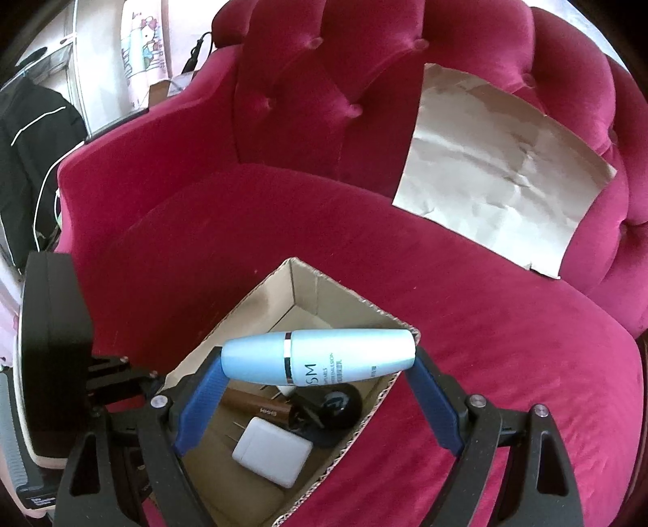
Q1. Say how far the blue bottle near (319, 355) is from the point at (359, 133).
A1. about 38.8 centimetres

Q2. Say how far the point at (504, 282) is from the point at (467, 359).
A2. about 13.6 centimetres

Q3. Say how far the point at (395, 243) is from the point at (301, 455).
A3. about 26.6 centimetres

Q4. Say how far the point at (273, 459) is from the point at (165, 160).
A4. about 51.5 centimetres

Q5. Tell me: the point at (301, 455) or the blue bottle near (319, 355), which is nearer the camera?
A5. the blue bottle near (319, 355)

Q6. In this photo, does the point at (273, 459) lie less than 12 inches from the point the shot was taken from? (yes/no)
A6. yes

